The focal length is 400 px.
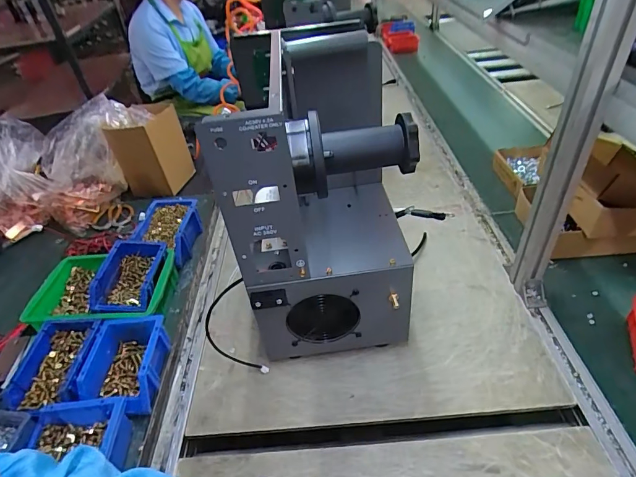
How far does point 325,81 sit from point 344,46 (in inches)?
2.65

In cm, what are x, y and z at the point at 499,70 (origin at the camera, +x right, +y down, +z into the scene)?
(90.3, -83.6, 197.2)

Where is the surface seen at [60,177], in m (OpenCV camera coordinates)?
(-0.662, -0.158, 1.018)

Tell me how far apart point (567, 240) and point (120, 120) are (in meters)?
1.07

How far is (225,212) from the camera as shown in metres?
0.48

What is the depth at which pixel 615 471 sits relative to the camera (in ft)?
1.72

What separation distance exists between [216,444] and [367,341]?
0.29 meters

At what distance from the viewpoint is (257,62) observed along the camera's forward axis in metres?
0.67

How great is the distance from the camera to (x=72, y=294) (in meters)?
0.80

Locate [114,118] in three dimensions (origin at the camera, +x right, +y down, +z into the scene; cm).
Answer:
(-51.5, -30.5, 100.5)

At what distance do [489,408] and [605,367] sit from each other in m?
0.21

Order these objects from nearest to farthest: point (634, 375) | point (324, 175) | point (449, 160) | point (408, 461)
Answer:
point (324, 175) < point (408, 461) < point (634, 375) < point (449, 160)

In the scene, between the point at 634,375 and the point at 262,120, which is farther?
the point at 634,375

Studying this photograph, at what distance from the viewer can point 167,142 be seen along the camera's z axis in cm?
108.0

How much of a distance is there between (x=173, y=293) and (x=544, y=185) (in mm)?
721

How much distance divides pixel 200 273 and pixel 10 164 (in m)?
0.56

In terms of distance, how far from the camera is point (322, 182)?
48.2 cm

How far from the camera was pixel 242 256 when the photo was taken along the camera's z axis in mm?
517

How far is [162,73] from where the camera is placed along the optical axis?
5.027ft

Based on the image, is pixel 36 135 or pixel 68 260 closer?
pixel 68 260

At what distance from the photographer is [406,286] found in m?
0.58

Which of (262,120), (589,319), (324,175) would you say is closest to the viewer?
(262,120)

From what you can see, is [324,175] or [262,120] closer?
[262,120]
